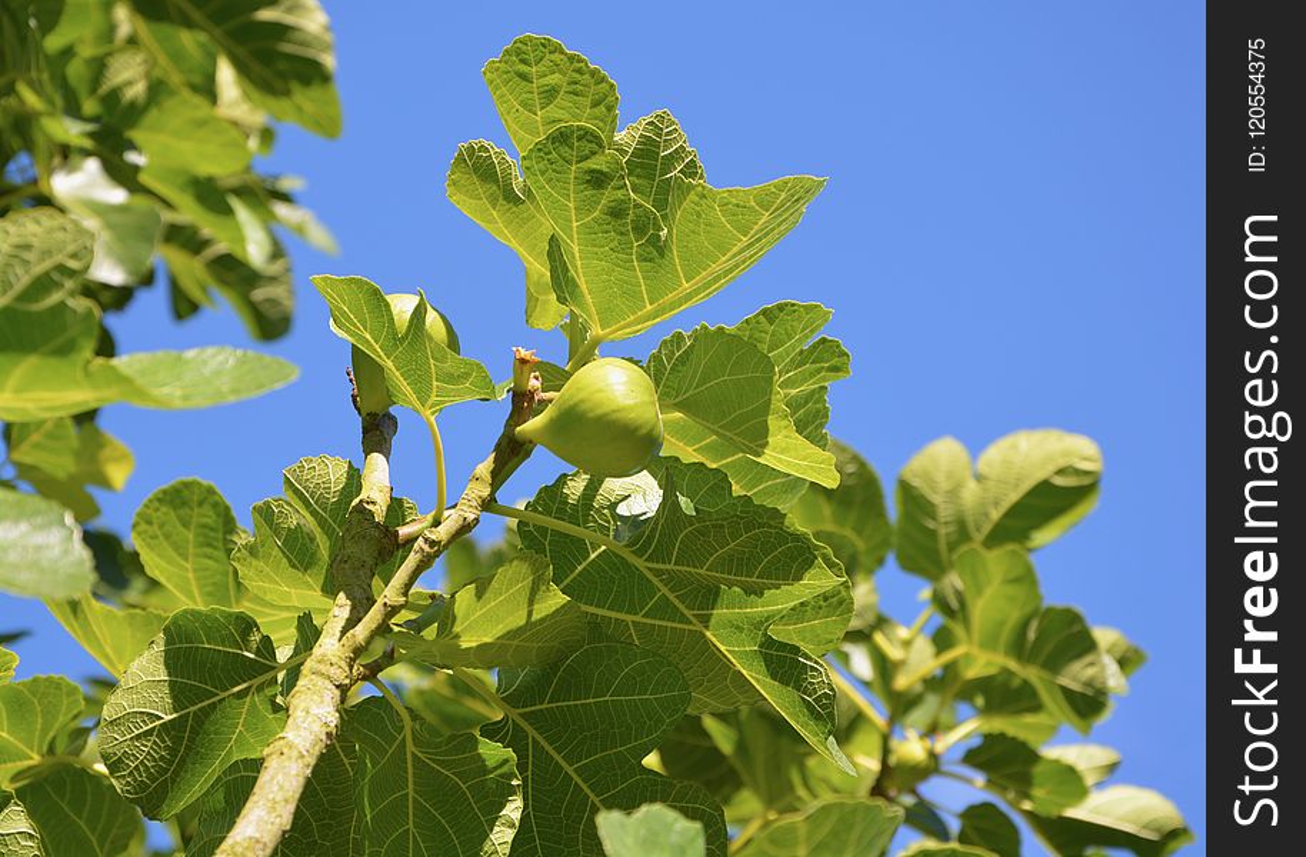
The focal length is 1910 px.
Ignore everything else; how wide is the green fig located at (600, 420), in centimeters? roughly 3.9 centimeters
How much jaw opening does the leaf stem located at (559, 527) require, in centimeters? roughly 0.3 centimeters
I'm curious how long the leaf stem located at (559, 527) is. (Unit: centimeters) roughly 5.8 centimeters
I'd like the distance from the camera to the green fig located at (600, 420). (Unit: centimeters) roughly 65.2 centimeters
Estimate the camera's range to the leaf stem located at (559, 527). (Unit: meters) roughly 0.701 meters
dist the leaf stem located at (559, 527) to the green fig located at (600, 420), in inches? roughly 2.6 inches
